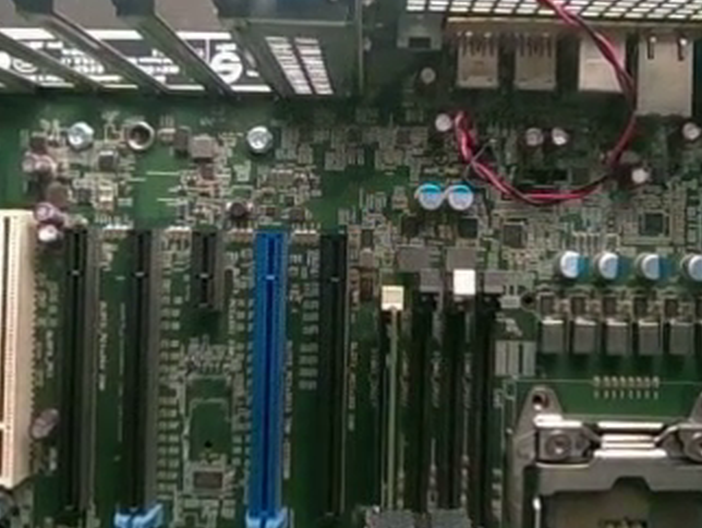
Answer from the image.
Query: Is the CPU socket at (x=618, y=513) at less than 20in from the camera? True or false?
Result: True.
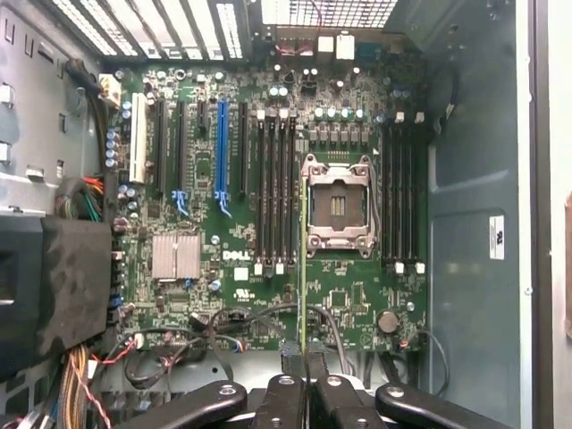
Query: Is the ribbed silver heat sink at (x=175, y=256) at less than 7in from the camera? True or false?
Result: False.
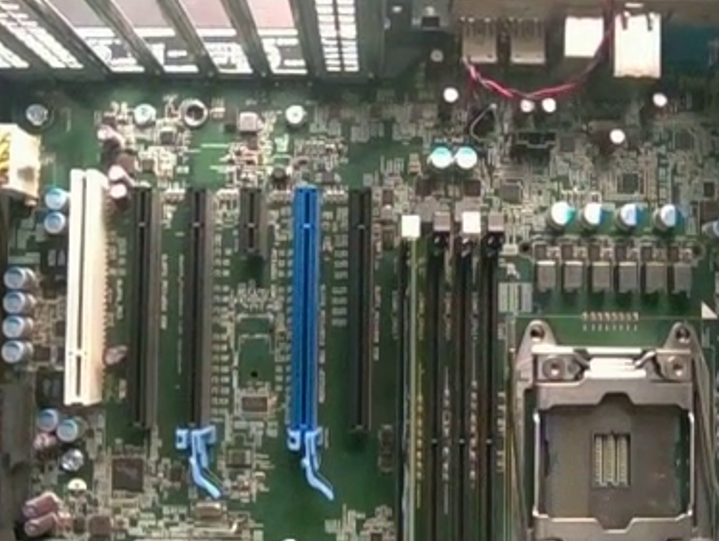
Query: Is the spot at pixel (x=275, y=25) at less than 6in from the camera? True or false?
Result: False.
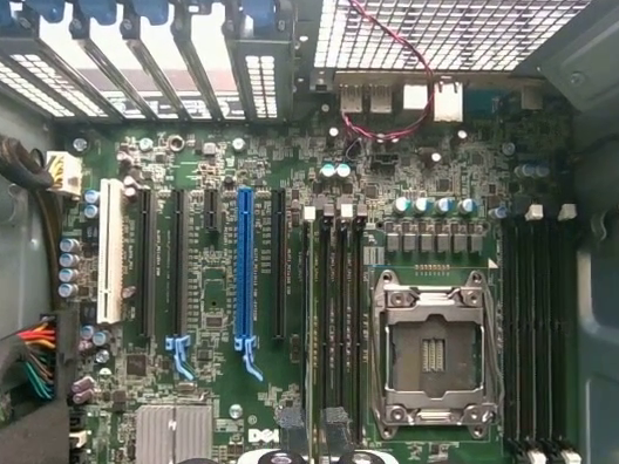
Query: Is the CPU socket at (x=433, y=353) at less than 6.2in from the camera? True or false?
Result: False.
